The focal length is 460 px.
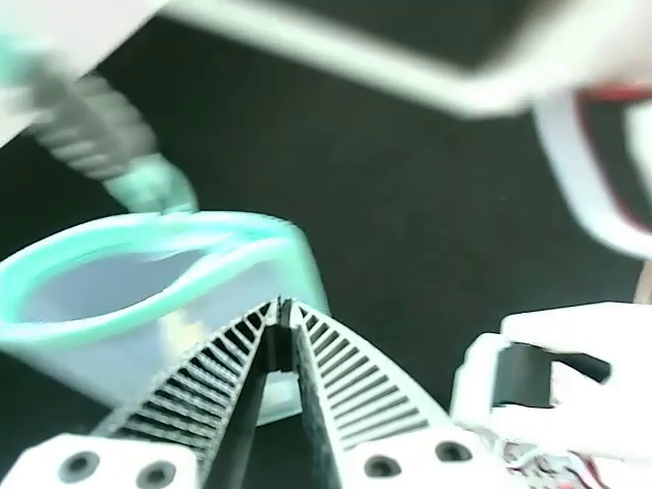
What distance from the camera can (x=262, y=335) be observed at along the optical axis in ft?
0.401

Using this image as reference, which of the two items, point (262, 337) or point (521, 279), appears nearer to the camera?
point (262, 337)

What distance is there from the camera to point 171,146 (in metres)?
0.436

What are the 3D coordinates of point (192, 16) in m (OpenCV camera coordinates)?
(-0.136, -0.244, 0.513)

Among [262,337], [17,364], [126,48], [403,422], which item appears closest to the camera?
[403,422]

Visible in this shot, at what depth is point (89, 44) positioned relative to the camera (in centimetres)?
48.9

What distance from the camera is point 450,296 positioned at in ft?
1.251

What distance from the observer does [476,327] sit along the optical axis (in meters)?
0.371

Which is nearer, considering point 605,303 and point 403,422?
point 403,422

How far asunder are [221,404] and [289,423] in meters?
0.264

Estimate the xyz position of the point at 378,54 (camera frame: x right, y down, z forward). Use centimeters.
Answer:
(6.8, -19.7, 49.8)

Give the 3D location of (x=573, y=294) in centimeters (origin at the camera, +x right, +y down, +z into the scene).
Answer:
(21.3, 4.7, 38.4)

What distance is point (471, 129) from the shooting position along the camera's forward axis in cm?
45.4

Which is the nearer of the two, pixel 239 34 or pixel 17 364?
pixel 17 364

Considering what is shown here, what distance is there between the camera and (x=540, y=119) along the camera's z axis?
1.513 ft

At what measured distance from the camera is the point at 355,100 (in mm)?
467

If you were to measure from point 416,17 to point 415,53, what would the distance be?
5.4 centimetres

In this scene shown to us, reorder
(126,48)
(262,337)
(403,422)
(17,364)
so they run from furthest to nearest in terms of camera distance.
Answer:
1. (126,48)
2. (17,364)
3. (262,337)
4. (403,422)

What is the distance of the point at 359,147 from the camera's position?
44.2 cm

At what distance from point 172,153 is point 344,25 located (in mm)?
243

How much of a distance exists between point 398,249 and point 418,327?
6.9cm

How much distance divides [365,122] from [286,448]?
0.299 metres

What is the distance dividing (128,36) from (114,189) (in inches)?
7.59
